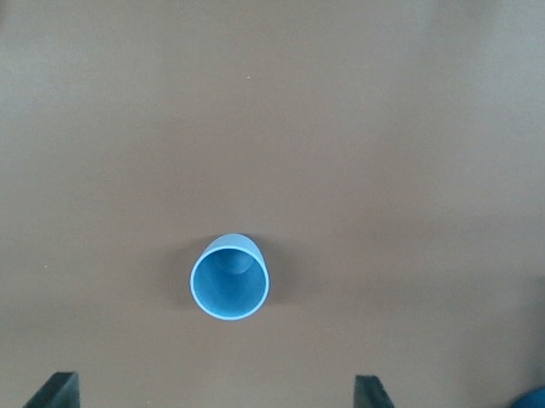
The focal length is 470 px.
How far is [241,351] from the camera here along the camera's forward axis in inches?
23.16

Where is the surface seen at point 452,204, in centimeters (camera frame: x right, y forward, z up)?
(21.4, 56.6, -0.1)

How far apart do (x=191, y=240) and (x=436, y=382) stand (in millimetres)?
364

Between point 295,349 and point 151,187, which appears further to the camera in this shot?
point 295,349

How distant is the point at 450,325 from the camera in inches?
23.30

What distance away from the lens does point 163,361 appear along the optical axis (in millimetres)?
587

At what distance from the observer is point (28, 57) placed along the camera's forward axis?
0.519 metres

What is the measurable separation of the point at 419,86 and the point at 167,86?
0.287m

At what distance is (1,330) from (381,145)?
1.715 feet

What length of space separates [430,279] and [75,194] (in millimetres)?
443

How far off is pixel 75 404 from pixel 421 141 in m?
0.491

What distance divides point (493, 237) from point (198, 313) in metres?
0.372

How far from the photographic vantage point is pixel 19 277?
0.561 m

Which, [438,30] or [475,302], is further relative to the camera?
[475,302]

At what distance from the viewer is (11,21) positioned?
0.512 m

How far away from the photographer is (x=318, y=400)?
60.3 cm

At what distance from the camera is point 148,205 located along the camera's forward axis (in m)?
0.553

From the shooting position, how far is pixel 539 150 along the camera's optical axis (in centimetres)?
55.9

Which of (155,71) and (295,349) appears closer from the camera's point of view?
(155,71)

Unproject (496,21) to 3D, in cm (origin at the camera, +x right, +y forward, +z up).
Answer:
(24.8, 53.4, 20.4)

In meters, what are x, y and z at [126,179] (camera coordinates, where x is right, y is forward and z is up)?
(-0.173, 0.546, 0.029)
